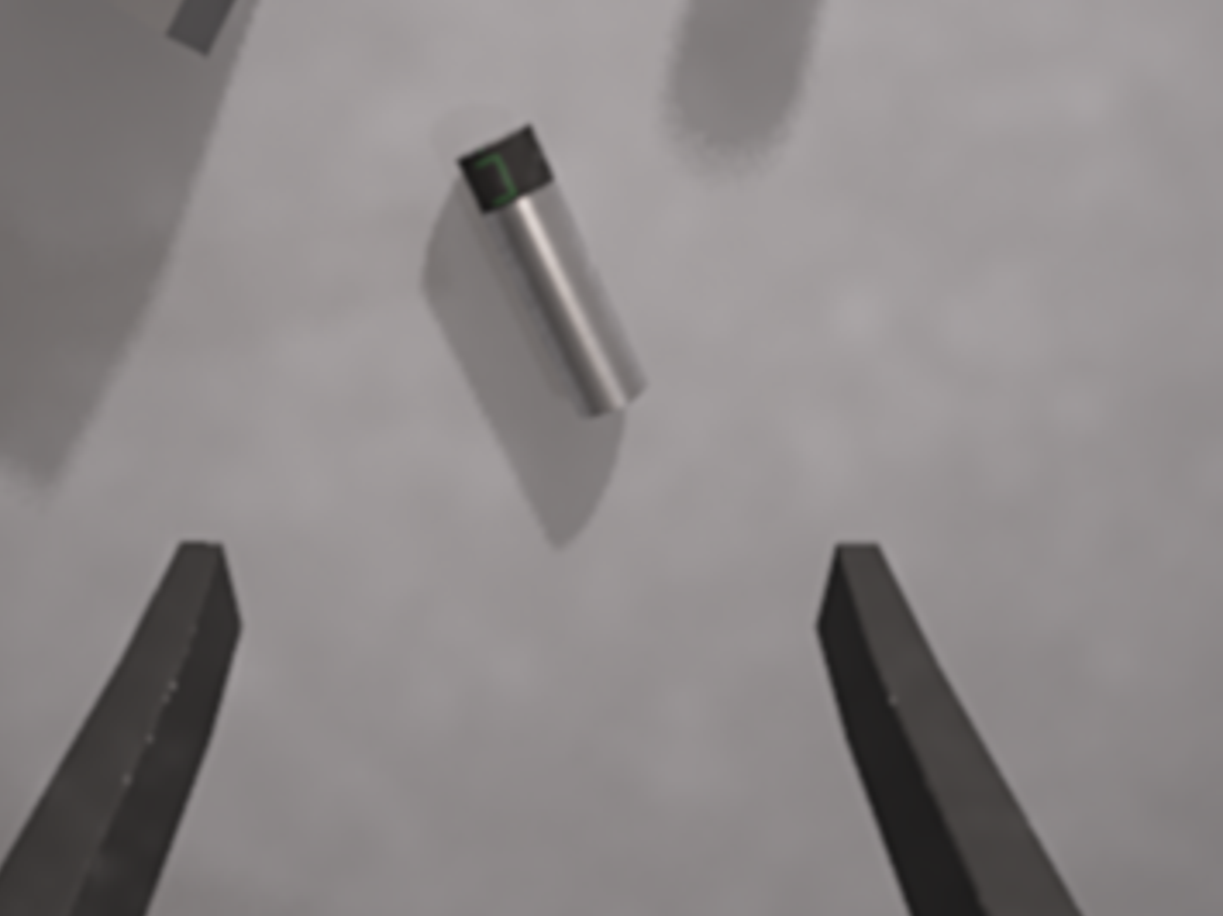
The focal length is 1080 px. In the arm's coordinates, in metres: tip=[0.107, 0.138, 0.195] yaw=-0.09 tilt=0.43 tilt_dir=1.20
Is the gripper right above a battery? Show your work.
Battery: pixel (552, 270)
Where the gripper would land: (473, 412)
Gap right in the picture ≈ 0.016 m
Gap up in the picture ≈ 0.036 m
Picture right, in the arm's axes = (cos(yaw), sin(yaw)) = (cos(-0.09), sin(-0.09)) = (0.996, -0.090)
Picture up, in the arm's axes = (-sin(yaw), cos(yaw)) = (0.090, 0.996)
Move = gap right × picture right + gap up × picture up = 0.016 × (0.996, -0.090) + 0.036 × (0.090, 0.996) = (0.019, 0.034) m
Target = tip + move = (0.107, 0.138) + (0.019, 0.034) = (0.126, 0.172) m
Length of the move = √(0.019² + 0.034²) = 0.039 m
Lined up (within 0.02 m)? 0.039 ≥ 0.02, so no
